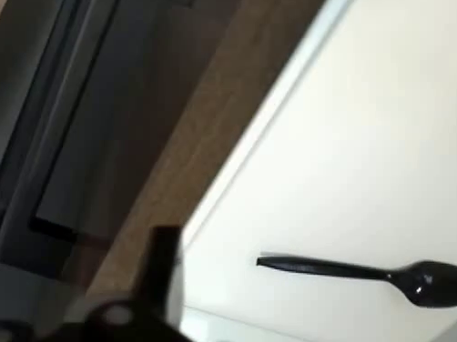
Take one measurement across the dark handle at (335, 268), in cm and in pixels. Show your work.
Real size ≈ 8.0 cm
Edge pixels: (257, 260), (388, 274)
Size in pixels = sqrt((388 - 257)^2 + (274 - 260)^2) = 132 px
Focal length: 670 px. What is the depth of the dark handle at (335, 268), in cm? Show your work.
Depth = focal length * real size / size in pixels = 670 * 8.0 / 132 = 40.6 cm
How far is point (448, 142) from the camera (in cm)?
33.4
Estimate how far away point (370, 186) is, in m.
0.36
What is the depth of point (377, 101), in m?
0.32
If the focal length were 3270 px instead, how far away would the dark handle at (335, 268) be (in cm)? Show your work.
Depth = focal length * real size / size in pixels = 3270 * 8.0 / 132 = 198.2 cm
